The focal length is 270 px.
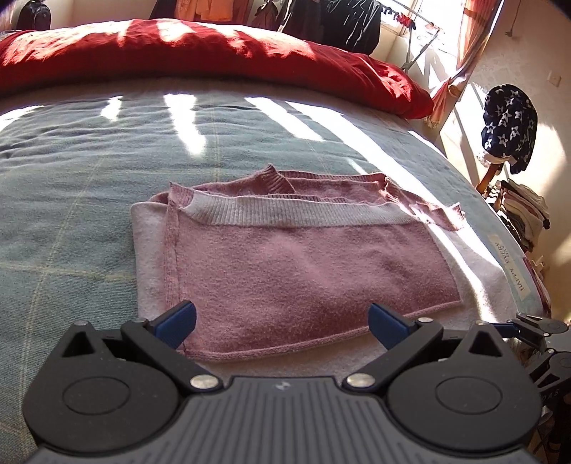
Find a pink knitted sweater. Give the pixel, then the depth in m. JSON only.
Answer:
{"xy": [286, 264], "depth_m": 0.218}

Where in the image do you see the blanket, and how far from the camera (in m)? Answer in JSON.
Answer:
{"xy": [71, 178], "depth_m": 0.242}

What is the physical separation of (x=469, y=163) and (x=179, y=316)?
6.524ft

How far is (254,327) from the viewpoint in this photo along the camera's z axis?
175mm

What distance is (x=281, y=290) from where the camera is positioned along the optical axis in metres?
0.201

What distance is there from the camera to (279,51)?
24.19 inches

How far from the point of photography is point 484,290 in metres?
0.282

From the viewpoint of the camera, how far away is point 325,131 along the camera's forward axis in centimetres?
50.4

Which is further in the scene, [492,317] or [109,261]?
[492,317]

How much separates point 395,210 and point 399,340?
10.00 inches

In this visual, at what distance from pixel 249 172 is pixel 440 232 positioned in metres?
0.270

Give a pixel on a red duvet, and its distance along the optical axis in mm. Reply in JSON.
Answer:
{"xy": [200, 54], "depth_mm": 539}

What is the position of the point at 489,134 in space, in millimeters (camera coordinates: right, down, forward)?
(921, -475, 844)

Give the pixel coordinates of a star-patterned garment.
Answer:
[509,125]

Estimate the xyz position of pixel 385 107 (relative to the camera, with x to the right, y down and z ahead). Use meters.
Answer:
(0.369, -0.480, 0.819)

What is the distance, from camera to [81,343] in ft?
0.227

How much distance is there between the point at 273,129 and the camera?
1.484 feet

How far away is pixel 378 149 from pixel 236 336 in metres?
0.501

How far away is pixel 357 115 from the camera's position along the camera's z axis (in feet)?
2.236

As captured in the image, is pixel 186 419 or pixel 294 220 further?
pixel 294 220

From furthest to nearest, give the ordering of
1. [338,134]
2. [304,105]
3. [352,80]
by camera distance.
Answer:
[352,80] → [304,105] → [338,134]
